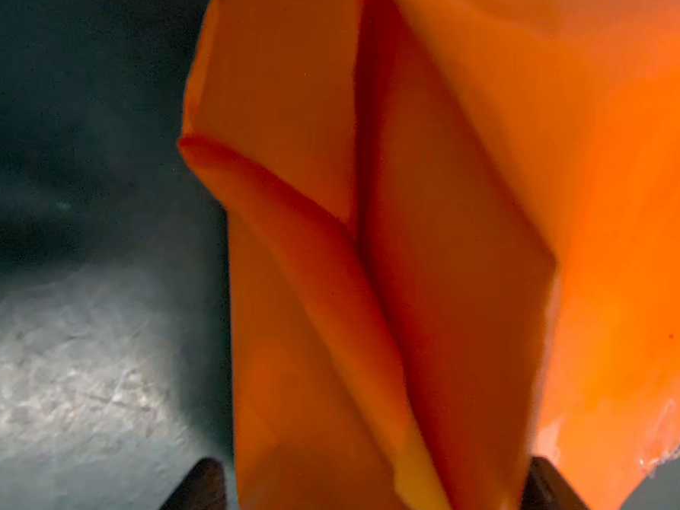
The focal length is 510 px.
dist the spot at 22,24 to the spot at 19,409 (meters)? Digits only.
0.075
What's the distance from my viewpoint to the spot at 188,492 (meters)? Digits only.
0.088
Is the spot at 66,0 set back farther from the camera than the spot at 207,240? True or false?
false
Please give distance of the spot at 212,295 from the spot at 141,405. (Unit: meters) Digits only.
0.030
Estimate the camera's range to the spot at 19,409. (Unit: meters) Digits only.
0.118
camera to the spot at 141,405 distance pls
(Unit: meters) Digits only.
0.135
